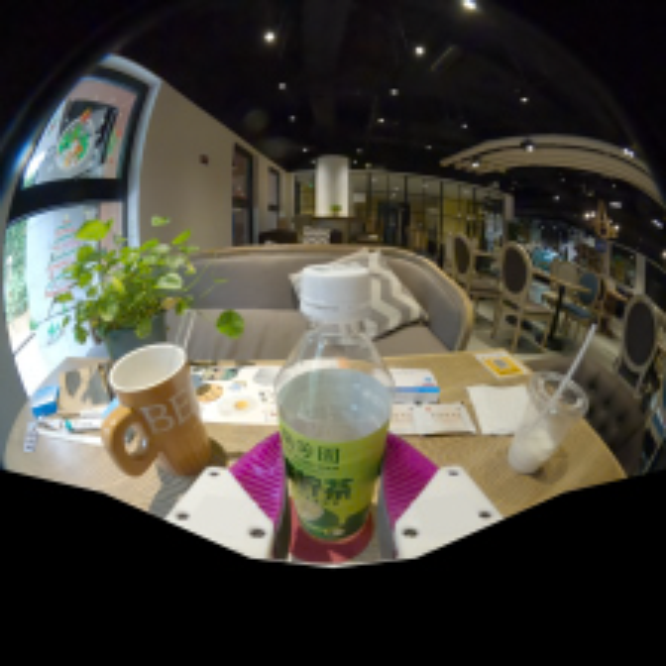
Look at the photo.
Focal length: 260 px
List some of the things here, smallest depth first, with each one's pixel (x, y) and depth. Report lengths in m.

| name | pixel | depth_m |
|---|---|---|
| brown ceramic mug | [153, 385] | 0.170 |
| white napkin | [498, 408] | 0.336 |
| white paper menu | [227, 393] | 0.367 |
| yellow card | [500, 364] | 0.467 |
| gray zigzag pillow | [393, 307] | 1.112 |
| gray sofa | [254, 280] | 1.304 |
| wooden chair | [515, 269] | 1.818 |
| wooden chair | [477, 286] | 2.579 |
| white cylindrical lamp | [331, 173] | 4.383 |

